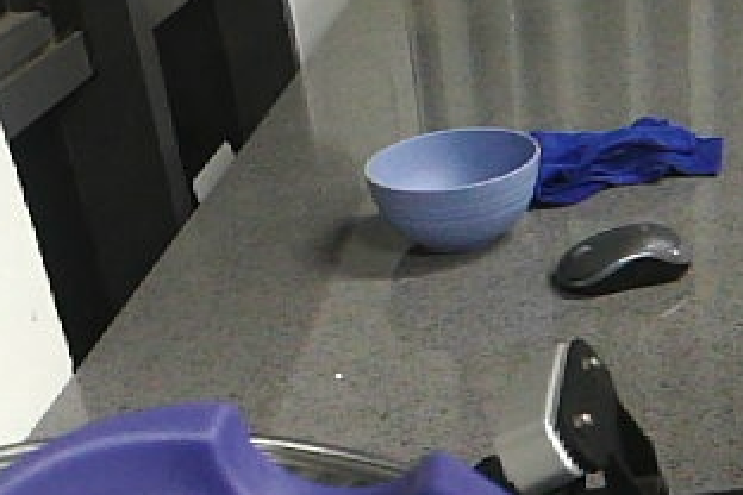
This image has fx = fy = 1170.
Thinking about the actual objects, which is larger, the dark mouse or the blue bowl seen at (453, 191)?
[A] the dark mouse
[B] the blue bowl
[B] the blue bowl
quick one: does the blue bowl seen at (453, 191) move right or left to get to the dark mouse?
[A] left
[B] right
[B] right
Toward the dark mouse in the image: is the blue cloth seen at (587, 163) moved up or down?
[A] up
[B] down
[B] down
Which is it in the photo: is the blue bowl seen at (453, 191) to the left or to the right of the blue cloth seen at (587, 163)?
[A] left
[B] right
[A] left
